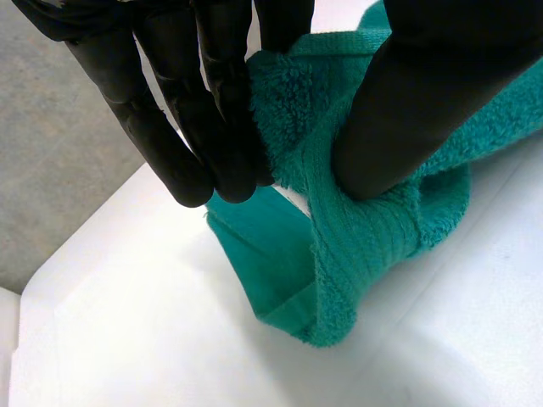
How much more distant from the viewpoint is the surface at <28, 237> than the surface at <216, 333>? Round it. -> 26 cm
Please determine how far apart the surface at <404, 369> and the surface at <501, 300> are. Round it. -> 7 cm
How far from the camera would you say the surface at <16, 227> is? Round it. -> 55 cm
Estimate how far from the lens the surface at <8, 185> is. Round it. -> 52 cm
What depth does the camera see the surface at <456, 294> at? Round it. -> 21 cm
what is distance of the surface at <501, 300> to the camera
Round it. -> 20 cm
